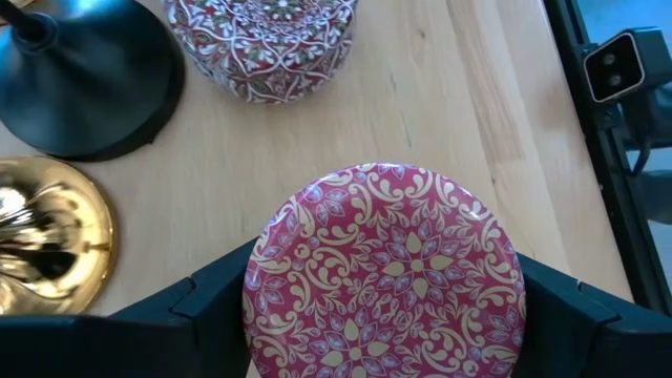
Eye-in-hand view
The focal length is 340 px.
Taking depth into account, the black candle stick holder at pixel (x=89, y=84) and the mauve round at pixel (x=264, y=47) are 7.0 centimeters apart.
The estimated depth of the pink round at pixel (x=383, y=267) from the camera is 7.6 centimeters.
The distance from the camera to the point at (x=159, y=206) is 13.1 centimeters.
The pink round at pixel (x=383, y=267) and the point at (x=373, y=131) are 7.6 centimeters apart.
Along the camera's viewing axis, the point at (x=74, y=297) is 11.7 centimeters out.
